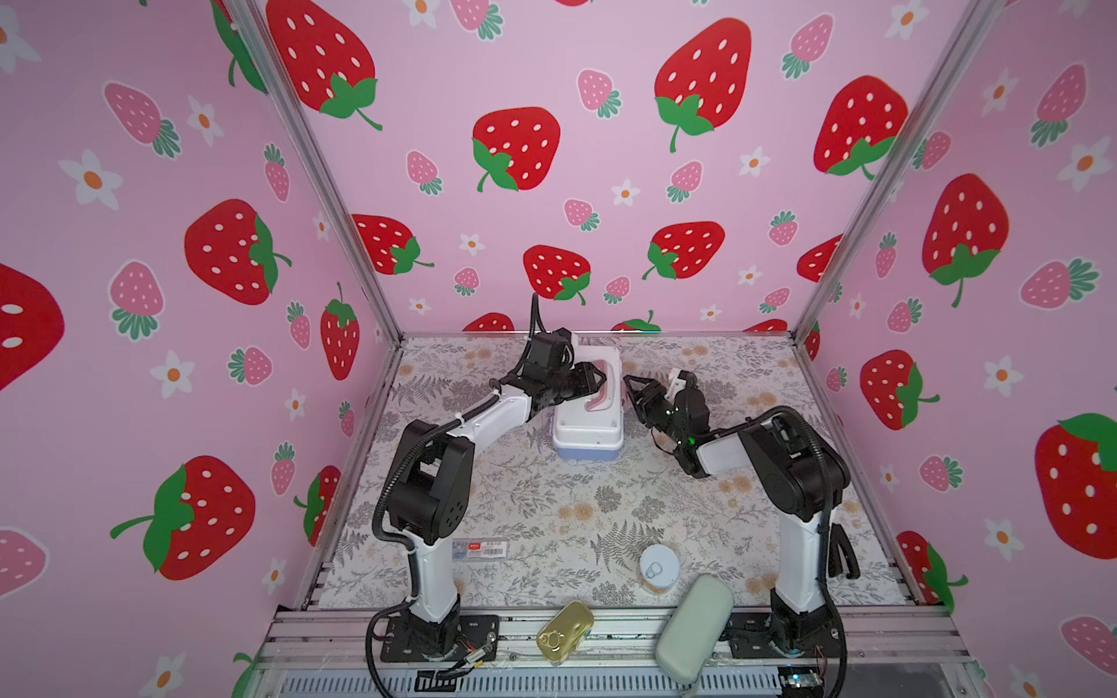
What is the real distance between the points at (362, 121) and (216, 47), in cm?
22.2
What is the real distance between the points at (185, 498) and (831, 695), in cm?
103.4
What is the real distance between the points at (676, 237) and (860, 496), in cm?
72.4
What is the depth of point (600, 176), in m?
0.932
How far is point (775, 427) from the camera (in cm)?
63.1
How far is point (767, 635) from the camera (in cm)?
75.2
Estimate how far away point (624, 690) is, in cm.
71.2
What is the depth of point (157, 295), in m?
0.565
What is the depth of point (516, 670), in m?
0.729
